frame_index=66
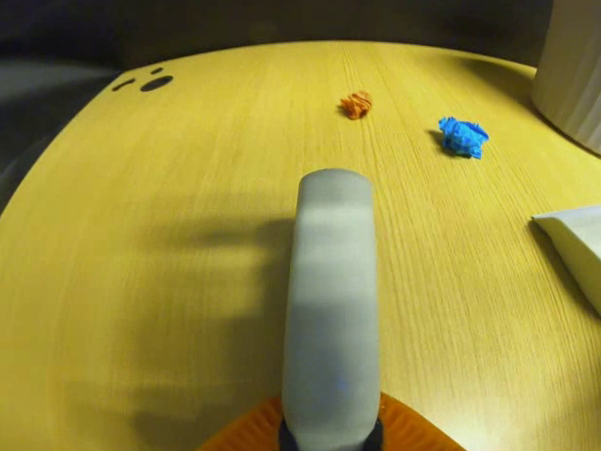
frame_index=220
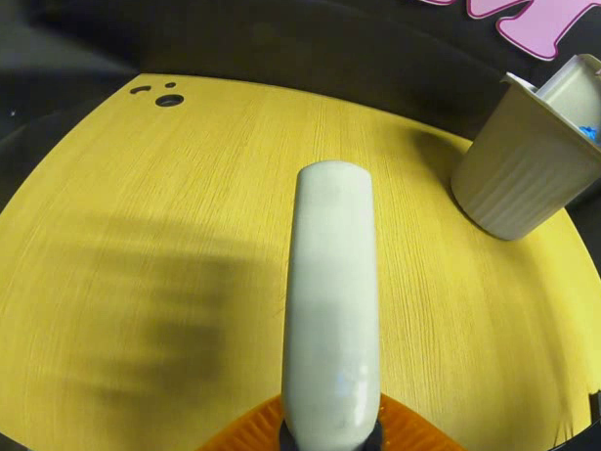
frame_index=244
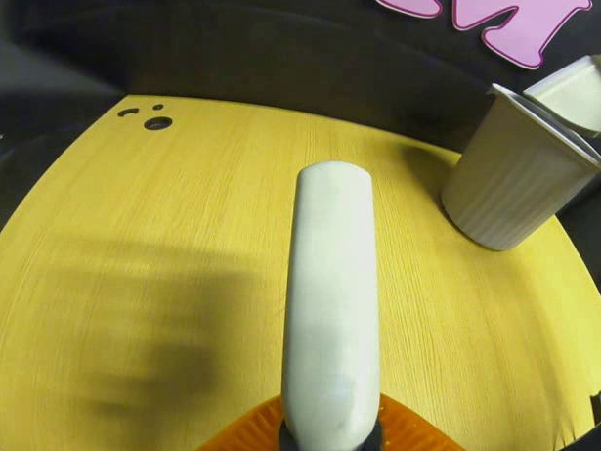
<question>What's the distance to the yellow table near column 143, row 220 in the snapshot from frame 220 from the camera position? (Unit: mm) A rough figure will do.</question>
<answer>around 337mm</answer>
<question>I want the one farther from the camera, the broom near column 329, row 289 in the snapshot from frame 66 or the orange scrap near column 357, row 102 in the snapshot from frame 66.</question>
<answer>the orange scrap</answer>
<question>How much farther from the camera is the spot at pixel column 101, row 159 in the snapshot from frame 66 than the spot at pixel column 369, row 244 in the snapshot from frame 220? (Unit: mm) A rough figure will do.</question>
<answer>157mm</answer>
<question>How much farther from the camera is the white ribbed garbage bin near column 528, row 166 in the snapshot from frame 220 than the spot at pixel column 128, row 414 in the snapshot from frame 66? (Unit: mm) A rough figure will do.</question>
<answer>208mm</answer>
